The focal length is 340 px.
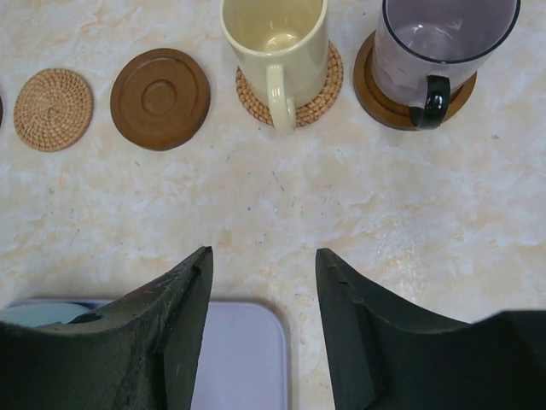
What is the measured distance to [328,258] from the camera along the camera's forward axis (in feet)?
0.407

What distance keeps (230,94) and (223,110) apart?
0.74 inches

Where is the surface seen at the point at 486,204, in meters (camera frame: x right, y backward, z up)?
(0.190, -0.295, 0.003)

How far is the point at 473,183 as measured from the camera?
11.77 inches

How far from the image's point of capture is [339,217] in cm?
31.4

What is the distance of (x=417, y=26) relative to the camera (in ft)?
0.975

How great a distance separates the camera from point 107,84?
0.371 meters

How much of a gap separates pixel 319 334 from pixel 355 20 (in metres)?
0.309

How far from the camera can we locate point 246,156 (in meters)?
0.335

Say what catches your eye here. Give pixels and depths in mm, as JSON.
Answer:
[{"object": "purple-grey cup", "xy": [444, 42], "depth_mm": 297}, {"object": "dark coaster", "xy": [373, 86], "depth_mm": 310}, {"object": "woven coaster", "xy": [322, 96], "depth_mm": 325}, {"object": "cream-yellow cup", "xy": [274, 39], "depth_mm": 325}]

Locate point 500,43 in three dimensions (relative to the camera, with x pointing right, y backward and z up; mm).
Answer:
(149, -217, 108)

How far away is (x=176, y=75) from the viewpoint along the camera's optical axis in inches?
13.75

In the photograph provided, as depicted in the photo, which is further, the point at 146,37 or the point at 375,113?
the point at 146,37

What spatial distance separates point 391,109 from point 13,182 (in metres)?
0.414

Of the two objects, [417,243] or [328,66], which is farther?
[328,66]

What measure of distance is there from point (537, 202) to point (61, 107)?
0.487 metres

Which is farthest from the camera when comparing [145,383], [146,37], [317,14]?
[146,37]

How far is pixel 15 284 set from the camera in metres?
0.359
